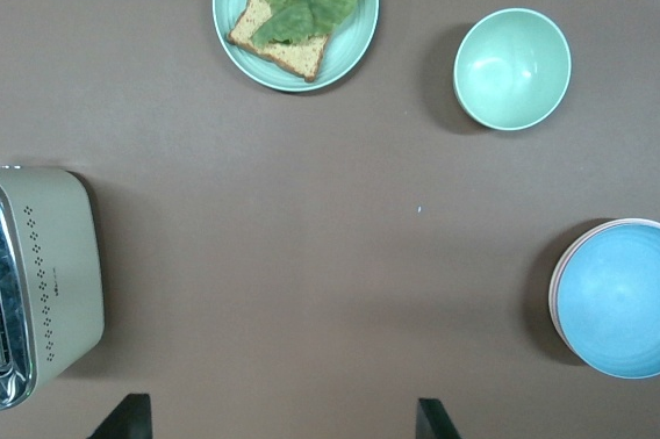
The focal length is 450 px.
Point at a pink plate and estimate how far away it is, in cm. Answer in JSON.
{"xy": [556, 299], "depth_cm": 57.1}
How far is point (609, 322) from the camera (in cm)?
59.5
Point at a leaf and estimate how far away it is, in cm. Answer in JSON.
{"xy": [295, 24], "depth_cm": 53.2}
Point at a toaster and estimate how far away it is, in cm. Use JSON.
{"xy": [19, 282], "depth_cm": 43.8}
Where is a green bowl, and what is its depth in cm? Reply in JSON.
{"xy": [511, 67], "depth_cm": 55.5}
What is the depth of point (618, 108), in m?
0.572
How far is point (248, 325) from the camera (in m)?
0.621
